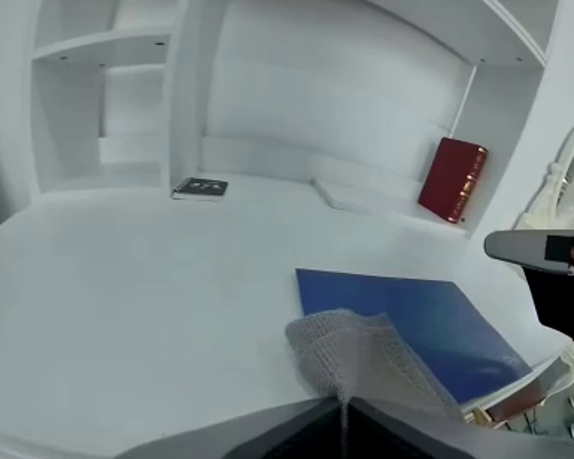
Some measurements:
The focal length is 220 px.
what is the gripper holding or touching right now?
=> a greyish-white cloth
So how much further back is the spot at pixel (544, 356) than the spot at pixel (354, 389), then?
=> I'd say 35 mm.
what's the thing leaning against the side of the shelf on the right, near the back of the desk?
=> it's a dark red book with gold markings on its spine.
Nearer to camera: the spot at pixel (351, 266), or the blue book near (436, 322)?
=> The blue book near (436, 322) is nearer.
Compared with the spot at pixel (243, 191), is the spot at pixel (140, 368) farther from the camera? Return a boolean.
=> False
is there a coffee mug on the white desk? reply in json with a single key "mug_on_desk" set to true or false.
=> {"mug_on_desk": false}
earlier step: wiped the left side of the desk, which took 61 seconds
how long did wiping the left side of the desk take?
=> 61 seconds
